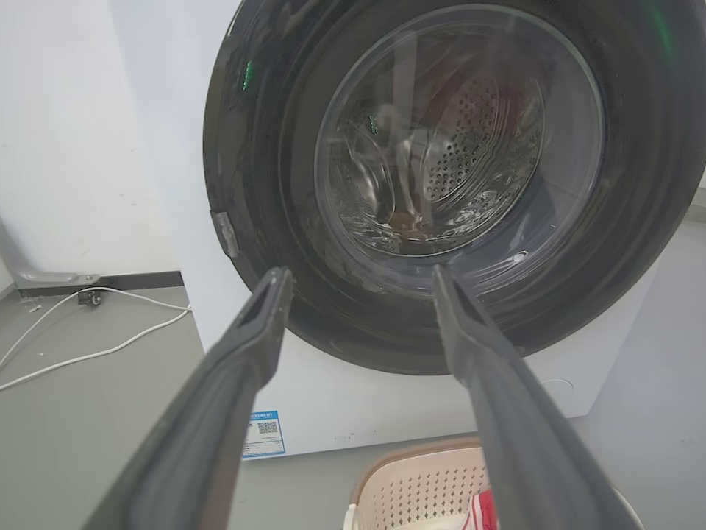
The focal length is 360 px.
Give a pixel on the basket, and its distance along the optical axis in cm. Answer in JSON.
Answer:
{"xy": [417, 486], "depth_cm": 49.4}

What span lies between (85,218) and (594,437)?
51.68 inches

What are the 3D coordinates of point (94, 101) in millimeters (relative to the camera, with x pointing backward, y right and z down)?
(-850, -616, -388)

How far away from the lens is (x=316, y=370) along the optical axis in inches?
19.89

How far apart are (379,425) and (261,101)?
504 mm

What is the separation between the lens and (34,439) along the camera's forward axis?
2.293 feet

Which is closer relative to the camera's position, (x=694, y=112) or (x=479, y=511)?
(x=694, y=112)

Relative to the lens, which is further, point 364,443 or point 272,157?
point 364,443

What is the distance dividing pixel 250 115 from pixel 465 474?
52.3cm

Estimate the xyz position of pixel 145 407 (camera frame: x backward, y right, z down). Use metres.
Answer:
(-0.754, -0.427, 0.293)

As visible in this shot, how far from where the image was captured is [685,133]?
1.061ft

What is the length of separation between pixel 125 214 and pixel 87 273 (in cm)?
24.9

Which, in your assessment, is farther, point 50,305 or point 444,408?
point 50,305

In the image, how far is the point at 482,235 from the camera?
1.540 feet

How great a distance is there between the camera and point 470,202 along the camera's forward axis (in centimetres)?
45.1

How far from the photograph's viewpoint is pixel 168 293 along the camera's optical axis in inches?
43.78

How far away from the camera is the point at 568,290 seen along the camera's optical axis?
0.426 meters

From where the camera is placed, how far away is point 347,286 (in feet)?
1.367
